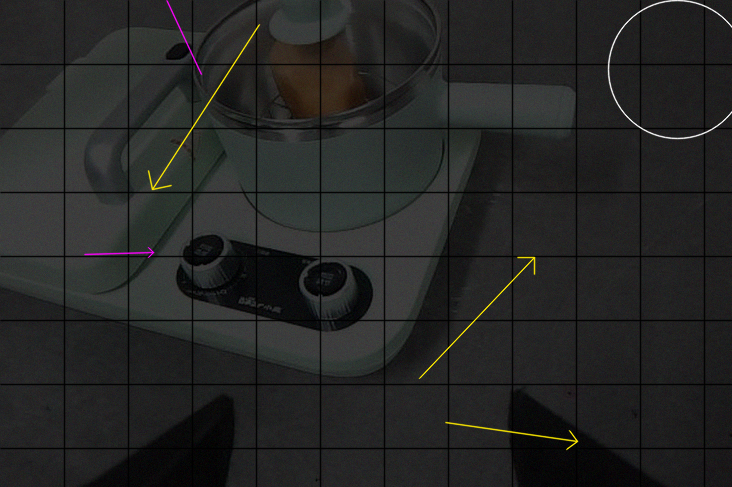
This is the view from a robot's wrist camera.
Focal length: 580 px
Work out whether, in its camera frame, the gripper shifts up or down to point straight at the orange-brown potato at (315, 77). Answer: Shift up, then it points at the orange-brown potato at (315, 77).
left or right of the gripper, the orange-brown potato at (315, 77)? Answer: Left, that's it.
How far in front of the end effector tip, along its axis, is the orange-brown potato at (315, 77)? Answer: About 284 millimeters along the axis.
